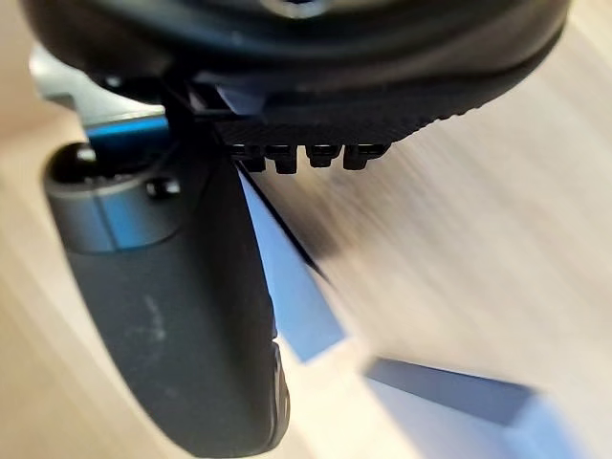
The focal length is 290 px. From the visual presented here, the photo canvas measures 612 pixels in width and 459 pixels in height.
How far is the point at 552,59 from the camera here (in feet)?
0.34

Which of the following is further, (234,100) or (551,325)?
(551,325)

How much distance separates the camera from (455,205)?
16.1 cm

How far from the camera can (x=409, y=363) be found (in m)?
0.30

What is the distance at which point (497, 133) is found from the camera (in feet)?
0.42

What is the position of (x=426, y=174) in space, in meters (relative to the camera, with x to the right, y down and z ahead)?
(0.065, -0.033, 0.163)

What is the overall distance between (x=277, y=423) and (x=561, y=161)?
14.5 cm

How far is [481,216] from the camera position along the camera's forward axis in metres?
0.15

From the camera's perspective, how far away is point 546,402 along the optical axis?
18.9cm

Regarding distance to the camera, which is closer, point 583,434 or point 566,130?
point 566,130

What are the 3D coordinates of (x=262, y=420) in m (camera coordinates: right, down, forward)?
(-0.013, 0.050, 0.077)

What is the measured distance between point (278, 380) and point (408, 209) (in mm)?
134

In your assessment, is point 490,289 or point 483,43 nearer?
point 483,43

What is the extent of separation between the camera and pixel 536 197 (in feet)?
0.43

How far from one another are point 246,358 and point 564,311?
16.9 cm

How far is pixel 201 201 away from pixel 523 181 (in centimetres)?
13.9

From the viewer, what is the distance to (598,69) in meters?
0.10

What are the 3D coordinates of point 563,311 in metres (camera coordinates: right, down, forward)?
(0.133, 0.041, 0.151)

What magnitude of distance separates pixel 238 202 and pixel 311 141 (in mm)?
26

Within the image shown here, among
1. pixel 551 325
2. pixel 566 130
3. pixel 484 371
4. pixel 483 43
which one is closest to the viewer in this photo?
pixel 483 43

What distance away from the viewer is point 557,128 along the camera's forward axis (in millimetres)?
113

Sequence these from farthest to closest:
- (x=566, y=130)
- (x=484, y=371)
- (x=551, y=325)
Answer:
(x=484, y=371), (x=551, y=325), (x=566, y=130)

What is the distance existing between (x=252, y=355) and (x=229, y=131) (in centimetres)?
5.5
